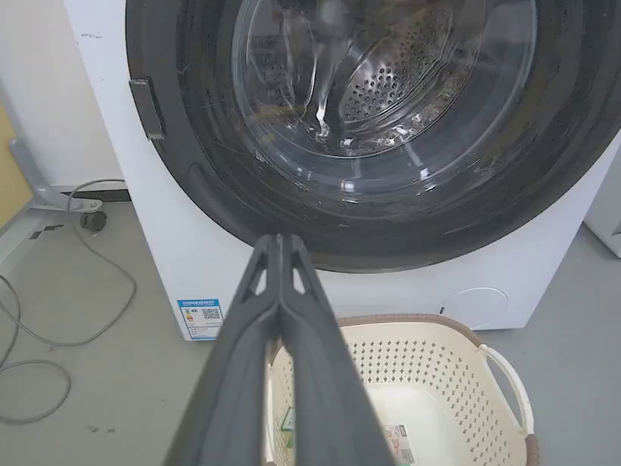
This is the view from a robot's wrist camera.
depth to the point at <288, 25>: 37.7 centimetres
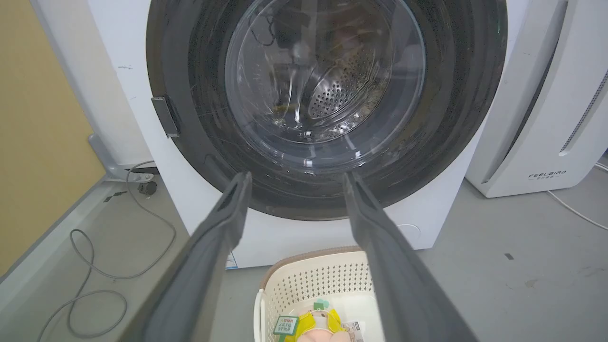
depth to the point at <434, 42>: 31.4 centimetres
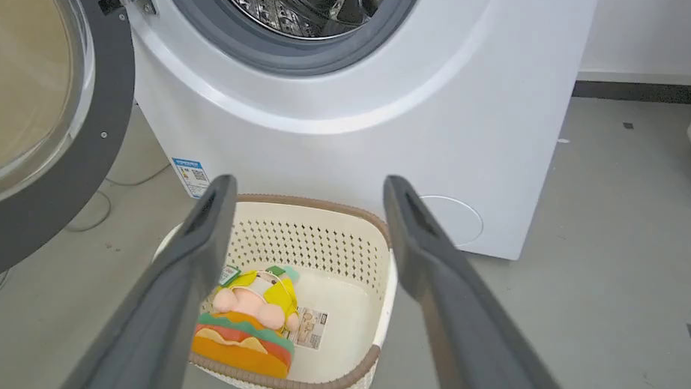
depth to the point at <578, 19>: 32.2 centimetres
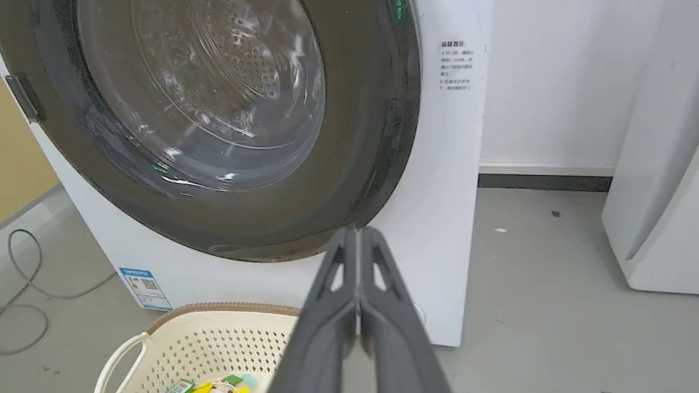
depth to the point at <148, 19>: 46.0 centimetres
